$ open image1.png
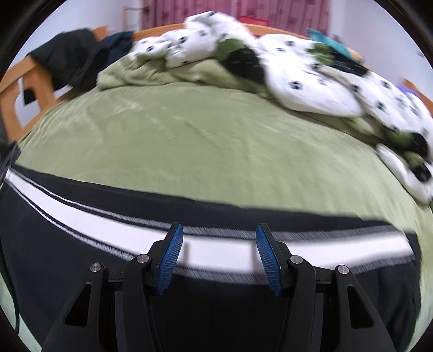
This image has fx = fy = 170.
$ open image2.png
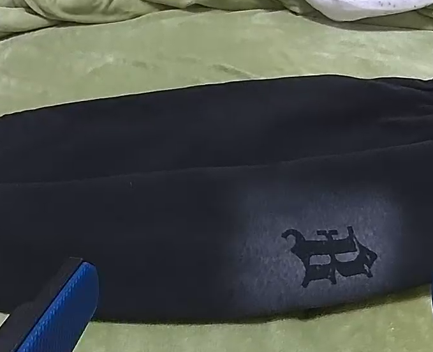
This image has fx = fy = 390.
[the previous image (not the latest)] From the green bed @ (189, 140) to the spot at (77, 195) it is 202 mm.
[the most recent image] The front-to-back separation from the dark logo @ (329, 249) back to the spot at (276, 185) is 51 mm.
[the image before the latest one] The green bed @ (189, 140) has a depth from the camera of 268 mm.
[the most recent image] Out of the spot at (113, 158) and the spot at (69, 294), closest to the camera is the spot at (69, 294).
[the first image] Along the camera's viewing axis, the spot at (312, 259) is 129 mm out.
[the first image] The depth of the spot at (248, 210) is 172 mm.
